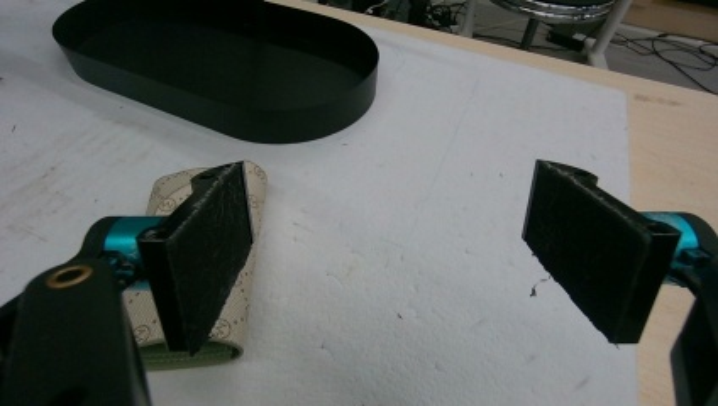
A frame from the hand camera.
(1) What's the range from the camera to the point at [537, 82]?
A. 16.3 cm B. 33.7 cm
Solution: B
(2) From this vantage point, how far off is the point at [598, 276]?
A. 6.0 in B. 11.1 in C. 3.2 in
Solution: C
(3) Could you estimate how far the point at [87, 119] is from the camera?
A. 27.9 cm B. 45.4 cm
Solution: A
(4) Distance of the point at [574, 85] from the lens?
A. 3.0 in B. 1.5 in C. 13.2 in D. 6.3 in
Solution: C
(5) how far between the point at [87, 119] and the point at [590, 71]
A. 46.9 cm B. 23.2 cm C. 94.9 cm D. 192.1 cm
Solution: A
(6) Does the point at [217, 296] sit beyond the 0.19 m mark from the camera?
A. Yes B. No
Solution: B
